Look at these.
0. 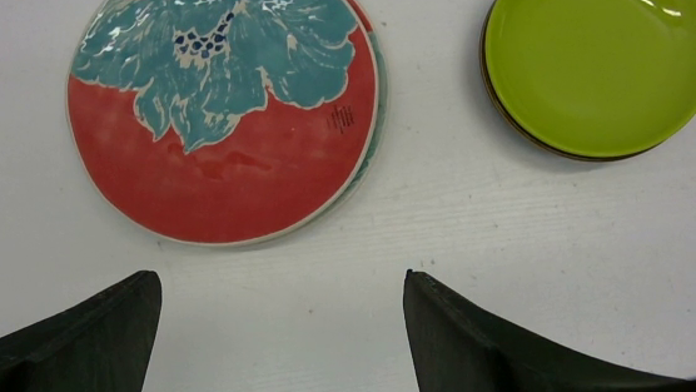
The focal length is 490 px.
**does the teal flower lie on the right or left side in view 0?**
left

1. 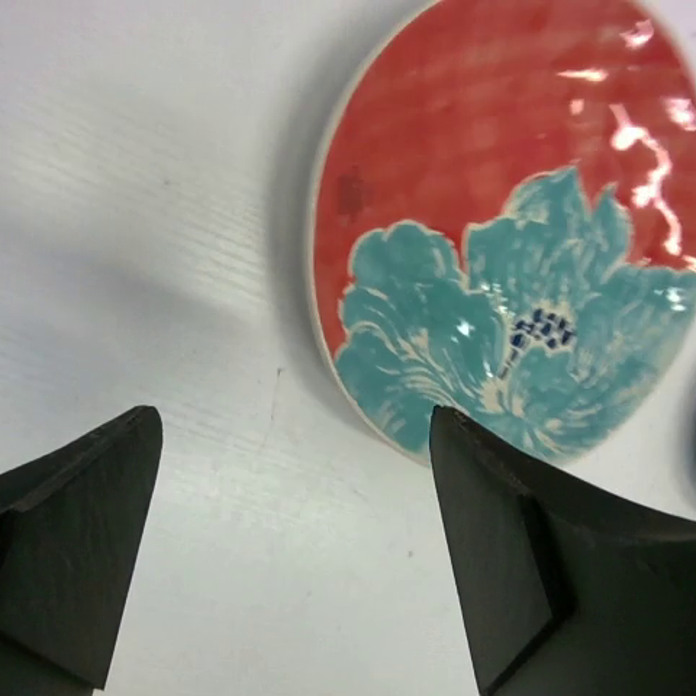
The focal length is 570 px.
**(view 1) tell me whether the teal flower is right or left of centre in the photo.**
right

